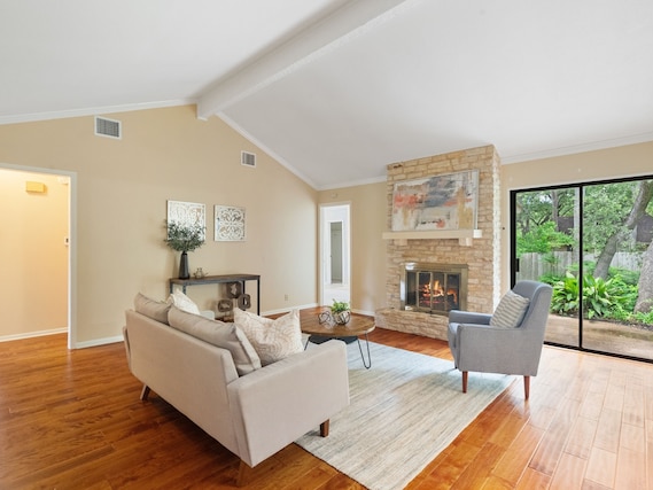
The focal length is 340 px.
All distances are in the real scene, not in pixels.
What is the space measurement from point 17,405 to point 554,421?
4.23 meters

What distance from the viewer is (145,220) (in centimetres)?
477

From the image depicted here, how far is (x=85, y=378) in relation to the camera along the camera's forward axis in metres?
3.31

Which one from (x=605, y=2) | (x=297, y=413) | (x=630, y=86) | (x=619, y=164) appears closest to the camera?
(x=297, y=413)

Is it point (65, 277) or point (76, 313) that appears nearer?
point (76, 313)

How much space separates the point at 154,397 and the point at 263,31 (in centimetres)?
348

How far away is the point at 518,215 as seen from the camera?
15.4 feet

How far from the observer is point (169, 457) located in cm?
210

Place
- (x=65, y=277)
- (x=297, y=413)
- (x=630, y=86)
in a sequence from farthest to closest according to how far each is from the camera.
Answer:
1. (x=65, y=277)
2. (x=630, y=86)
3. (x=297, y=413)

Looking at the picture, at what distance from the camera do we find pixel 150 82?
3943 millimetres

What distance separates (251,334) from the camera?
2.13 m

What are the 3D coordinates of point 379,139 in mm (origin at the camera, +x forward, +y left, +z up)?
(5033, -800, 1587)

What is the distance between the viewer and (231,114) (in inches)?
216

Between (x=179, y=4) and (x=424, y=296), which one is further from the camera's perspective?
(x=424, y=296)

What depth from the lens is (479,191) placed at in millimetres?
4633

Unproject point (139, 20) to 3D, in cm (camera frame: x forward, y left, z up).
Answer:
(261, 144, 174)

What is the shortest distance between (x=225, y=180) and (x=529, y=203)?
15.2 feet

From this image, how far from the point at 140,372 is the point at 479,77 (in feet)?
13.7

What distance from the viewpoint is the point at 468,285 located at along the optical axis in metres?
4.73

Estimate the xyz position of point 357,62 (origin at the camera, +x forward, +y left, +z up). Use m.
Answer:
(3.62, -0.34, 1.97)

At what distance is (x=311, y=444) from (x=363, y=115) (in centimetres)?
393

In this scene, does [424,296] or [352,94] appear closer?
[352,94]

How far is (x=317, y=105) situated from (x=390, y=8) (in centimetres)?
206
